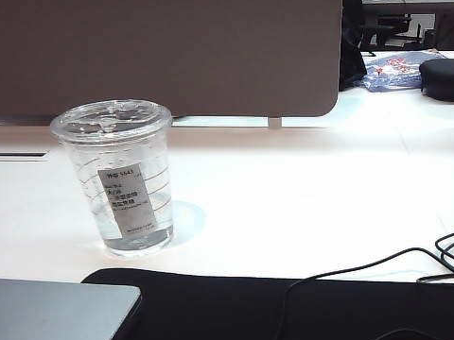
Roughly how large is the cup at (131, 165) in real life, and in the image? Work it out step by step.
Physical size ≈ 13.8 cm
Endpoints: (101, 102), (167, 242)
Apparent size = √((167 - 101)² + (242 - 102)²) = 155 px
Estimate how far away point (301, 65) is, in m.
0.654
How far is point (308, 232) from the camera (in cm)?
43.3
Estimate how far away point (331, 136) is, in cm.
68.4
